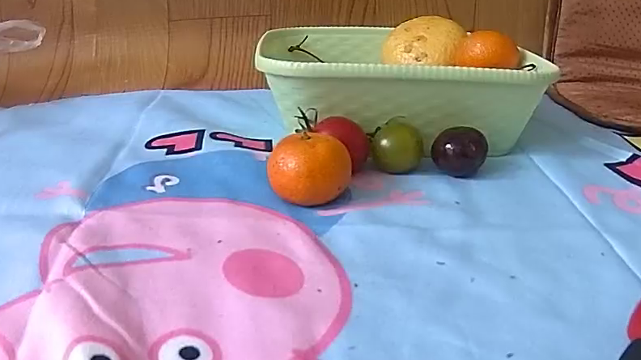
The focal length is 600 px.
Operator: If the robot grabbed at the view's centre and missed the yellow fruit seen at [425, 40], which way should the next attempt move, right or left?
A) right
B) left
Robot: A) right
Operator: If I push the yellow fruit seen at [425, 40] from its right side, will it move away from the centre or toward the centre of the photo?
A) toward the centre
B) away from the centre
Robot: A) toward the centre
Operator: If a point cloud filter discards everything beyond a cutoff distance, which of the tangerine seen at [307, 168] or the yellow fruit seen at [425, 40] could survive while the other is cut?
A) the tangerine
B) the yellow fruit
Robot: A) the tangerine
